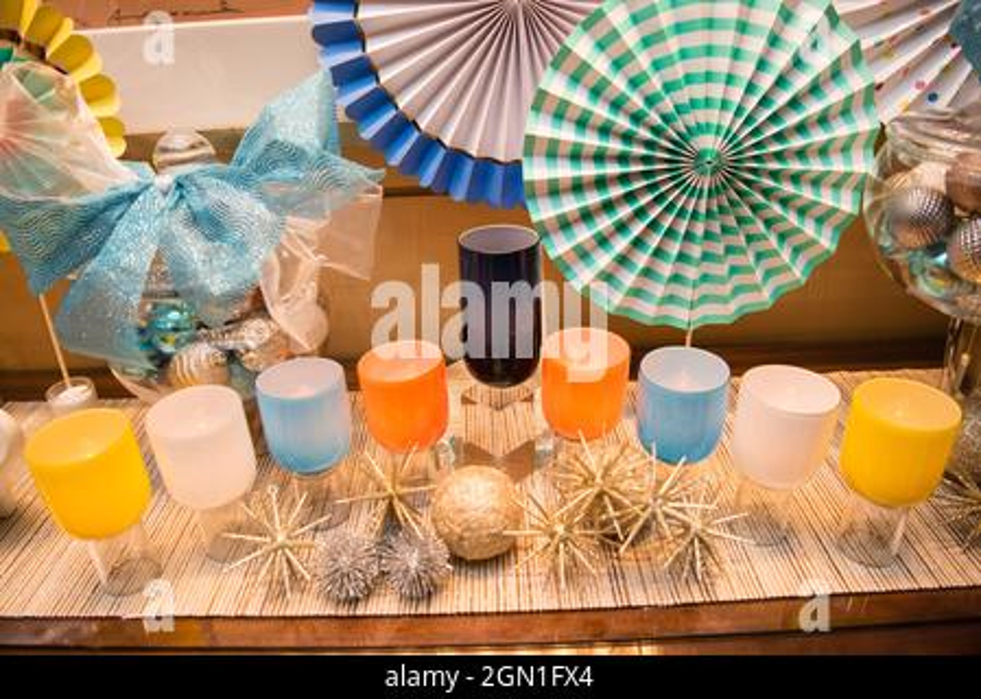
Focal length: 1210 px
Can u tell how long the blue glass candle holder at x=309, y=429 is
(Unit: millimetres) 130 mm.
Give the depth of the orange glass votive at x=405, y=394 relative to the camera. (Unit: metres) 0.932 m.
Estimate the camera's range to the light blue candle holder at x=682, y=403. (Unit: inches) 35.5 in.
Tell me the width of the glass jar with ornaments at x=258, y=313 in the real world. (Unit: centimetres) 20.0 cm.
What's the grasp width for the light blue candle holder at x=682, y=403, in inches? 3.5 in.
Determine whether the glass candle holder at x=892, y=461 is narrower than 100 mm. Yes.
